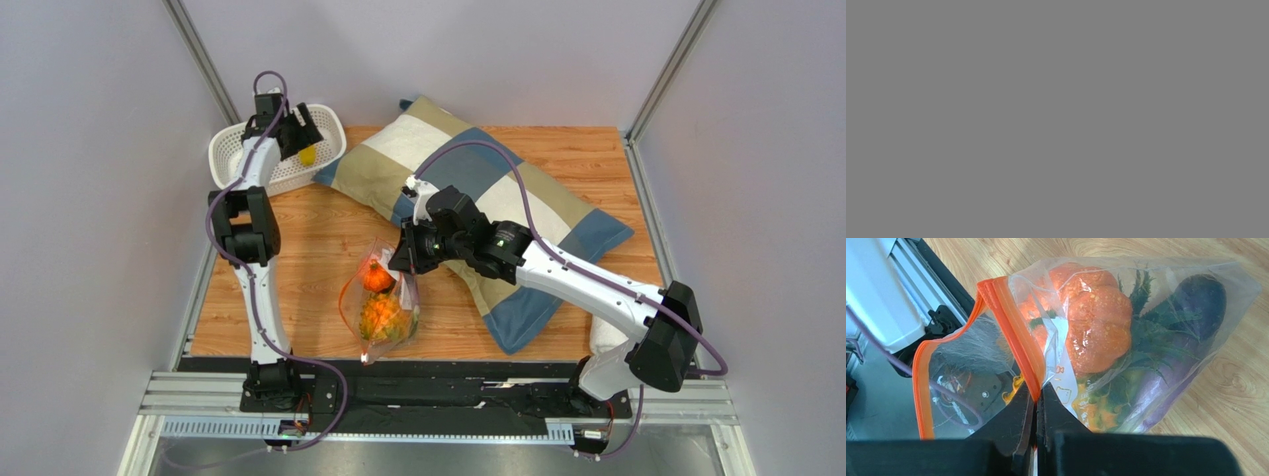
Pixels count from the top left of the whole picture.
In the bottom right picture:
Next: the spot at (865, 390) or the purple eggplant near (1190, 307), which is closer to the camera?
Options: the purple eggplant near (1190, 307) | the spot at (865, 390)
the purple eggplant near (1190, 307)
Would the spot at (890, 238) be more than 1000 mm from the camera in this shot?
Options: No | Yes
No
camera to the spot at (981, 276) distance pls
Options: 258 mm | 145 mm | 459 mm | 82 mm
459 mm
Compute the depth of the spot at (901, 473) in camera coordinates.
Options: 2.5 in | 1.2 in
1.2 in
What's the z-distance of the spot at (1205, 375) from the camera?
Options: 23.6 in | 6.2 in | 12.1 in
12.1 in
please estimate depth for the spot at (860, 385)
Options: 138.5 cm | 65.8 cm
65.8 cm
